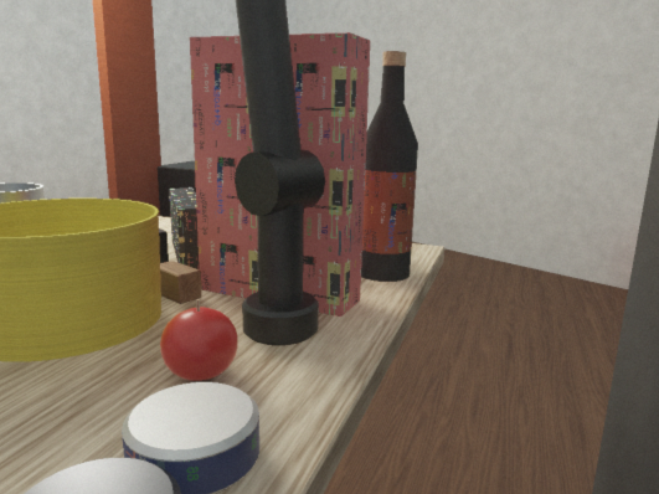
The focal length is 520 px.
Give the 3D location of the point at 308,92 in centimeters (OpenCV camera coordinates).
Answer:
(-2.2, -16.2, 54.8)

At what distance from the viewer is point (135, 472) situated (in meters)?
0.285

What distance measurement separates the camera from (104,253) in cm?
48.5

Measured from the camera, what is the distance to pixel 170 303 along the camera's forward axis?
62.3 cm

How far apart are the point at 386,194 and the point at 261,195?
244 millimetres

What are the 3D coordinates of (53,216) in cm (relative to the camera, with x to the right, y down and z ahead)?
(-32.5, -3.6, 62.9)

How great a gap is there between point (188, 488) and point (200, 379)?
0.446ft

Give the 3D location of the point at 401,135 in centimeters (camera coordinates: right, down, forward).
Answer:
(9.3, -14.4, 67.3)

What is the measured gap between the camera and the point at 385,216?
69.4 centimetres

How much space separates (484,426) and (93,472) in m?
1.461

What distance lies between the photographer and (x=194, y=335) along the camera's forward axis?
0.423 m

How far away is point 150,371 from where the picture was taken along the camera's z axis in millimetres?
464

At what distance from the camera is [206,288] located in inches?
26.20

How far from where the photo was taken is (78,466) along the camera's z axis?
29.0cm

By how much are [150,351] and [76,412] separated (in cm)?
10.5

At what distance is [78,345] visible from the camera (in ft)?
1.605
